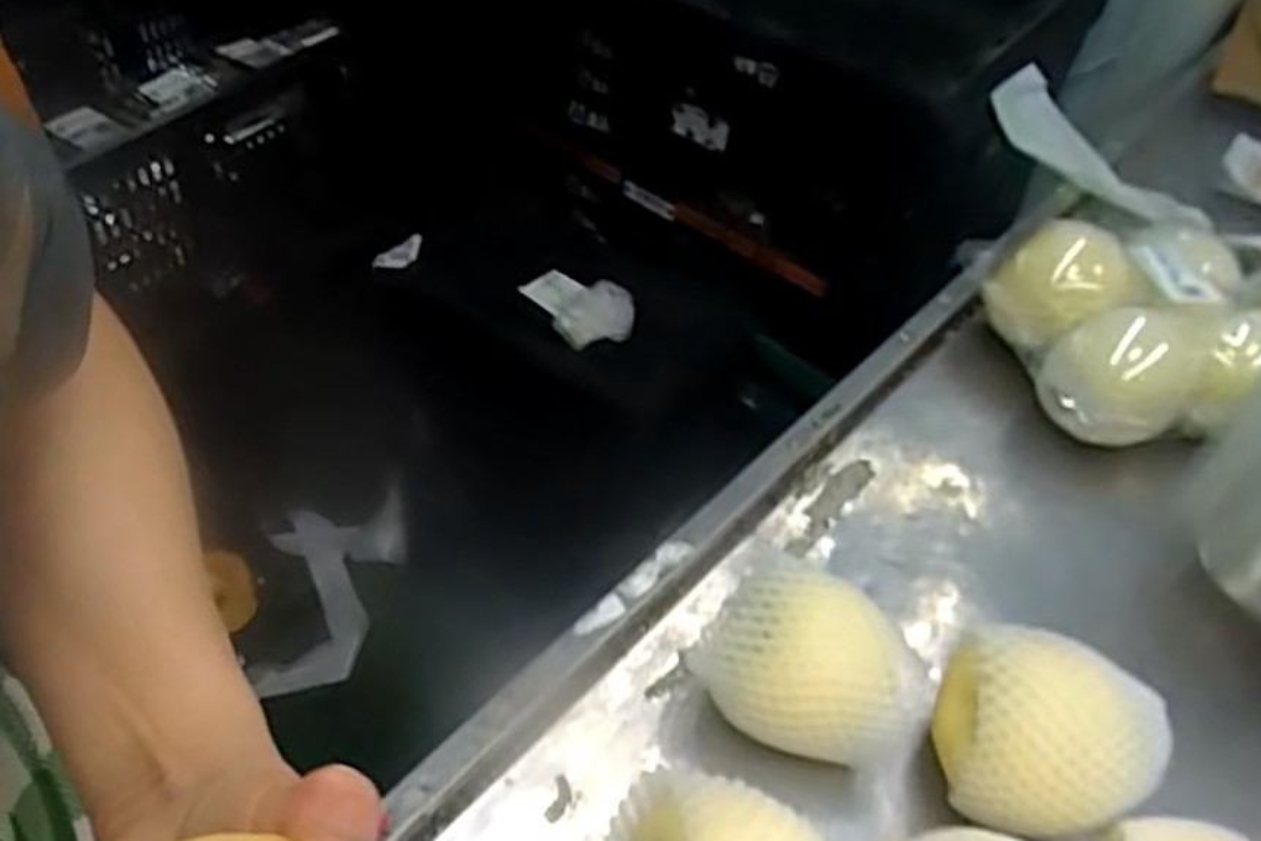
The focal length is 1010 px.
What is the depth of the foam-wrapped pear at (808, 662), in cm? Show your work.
Opposite edges: (721, 606), (911, 737)
Physical size ≈ 12.1 cm
Apparent size = sqrt((911 - 721)^2 + (737 - 606)^2) = 231 px
Depth = focal length * physical size / apparent size = 1010 * 12.1 / 231 = 52.9 cm
